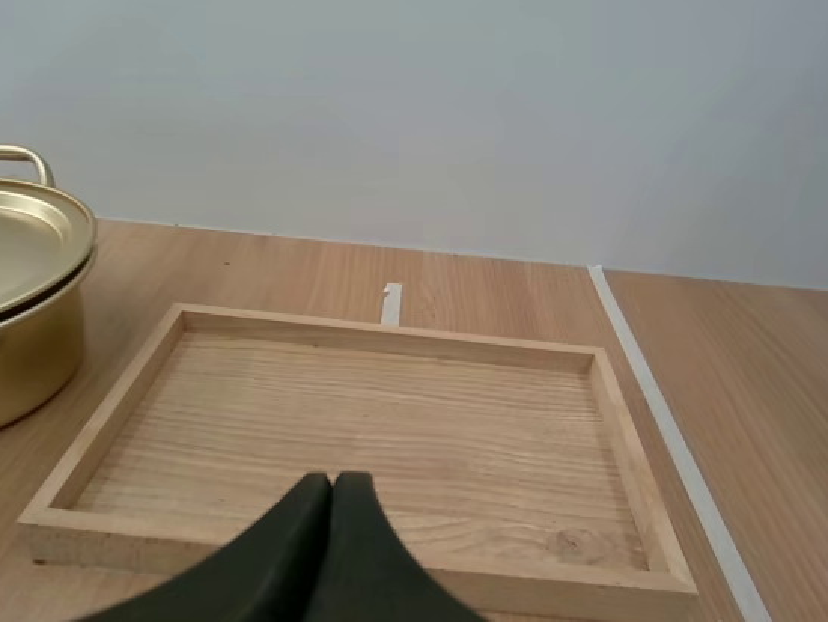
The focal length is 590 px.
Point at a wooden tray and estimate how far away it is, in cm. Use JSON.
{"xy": [500, 449], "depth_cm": 29.4}
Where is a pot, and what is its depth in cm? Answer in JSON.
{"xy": [5, 246], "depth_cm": 29.0}
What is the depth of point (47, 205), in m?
0.327
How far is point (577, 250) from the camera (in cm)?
47.9
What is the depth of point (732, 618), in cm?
23.6
